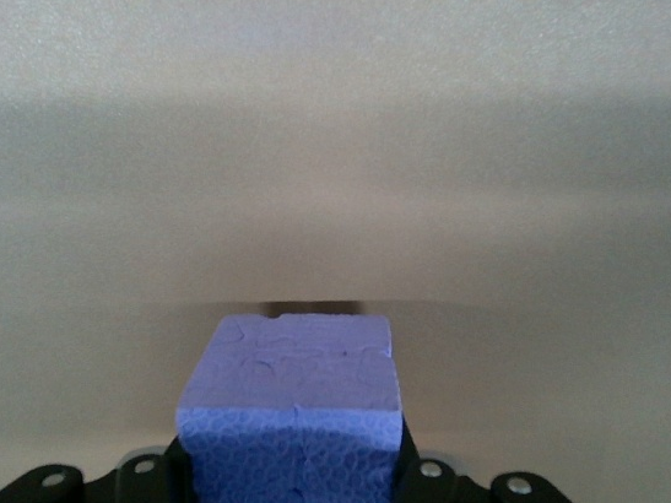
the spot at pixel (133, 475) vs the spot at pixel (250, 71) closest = The spot at pixel (133, 475)
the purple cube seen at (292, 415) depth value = 12 centimeters
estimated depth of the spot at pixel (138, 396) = 20 centimeters
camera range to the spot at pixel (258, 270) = 18 centimeters
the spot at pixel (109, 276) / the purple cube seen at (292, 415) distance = 10 centimeters
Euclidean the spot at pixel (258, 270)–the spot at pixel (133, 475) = 9 centimeters
